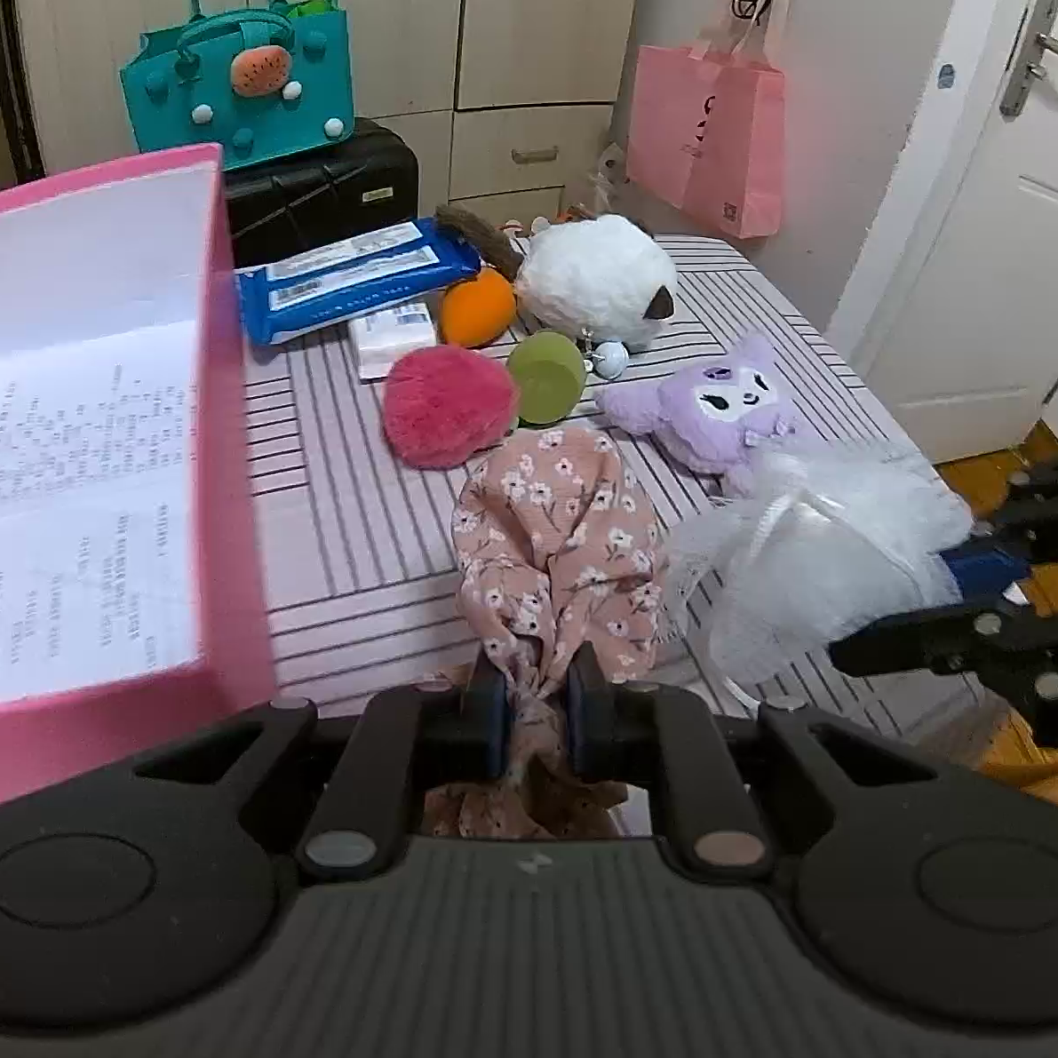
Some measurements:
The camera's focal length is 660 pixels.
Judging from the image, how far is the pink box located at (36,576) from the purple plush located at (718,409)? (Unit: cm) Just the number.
31.0
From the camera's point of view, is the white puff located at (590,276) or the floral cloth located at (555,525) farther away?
white puff
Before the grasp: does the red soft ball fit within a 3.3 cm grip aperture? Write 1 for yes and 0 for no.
0
